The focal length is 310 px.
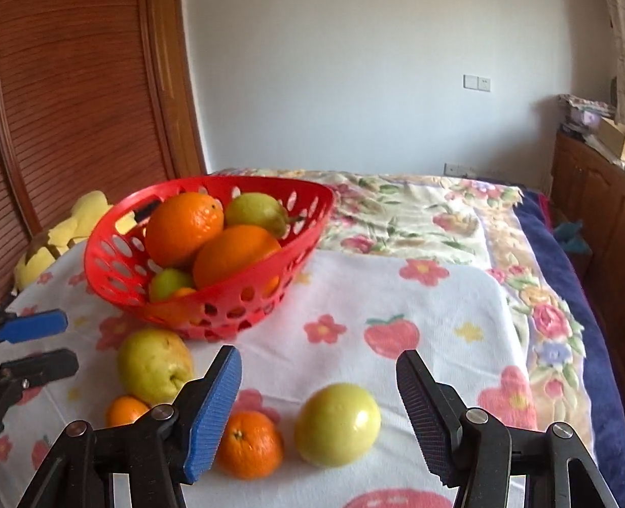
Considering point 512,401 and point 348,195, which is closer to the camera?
point 512,401

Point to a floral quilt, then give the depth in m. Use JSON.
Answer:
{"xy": [417, 218], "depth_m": 0.973}

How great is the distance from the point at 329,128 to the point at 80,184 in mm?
1535

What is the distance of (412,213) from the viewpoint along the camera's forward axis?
39.59 inches

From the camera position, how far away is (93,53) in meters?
0.707

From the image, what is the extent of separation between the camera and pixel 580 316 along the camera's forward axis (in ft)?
1.786

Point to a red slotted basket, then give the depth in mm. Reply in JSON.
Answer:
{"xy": [311, 233], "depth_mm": 203}

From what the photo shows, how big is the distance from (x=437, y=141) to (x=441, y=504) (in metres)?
1.975

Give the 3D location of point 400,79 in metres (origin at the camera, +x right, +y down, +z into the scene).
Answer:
(0.519, -1.053, 1.616)

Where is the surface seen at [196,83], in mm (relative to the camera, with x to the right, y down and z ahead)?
(-855, -1270, 1958)

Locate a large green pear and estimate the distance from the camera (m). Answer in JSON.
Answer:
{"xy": [154, 363], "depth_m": 0.180}

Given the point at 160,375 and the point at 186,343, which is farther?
the point at 186,343

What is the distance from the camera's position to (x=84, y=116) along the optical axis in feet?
2.515

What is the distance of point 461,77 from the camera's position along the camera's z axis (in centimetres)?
148.4

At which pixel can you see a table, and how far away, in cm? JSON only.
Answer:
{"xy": [427, 290], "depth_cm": 29.5}

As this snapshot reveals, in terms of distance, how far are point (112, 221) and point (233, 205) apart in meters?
0.136

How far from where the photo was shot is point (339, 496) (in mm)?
145

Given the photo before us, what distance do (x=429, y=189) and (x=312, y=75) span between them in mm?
1171

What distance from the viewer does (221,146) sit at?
221.7 centimetres

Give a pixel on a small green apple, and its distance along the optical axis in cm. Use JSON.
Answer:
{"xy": [338, 424], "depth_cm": 14.9}

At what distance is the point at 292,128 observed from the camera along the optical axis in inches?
78.57

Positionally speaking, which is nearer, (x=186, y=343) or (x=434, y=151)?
(x=186, y=343)
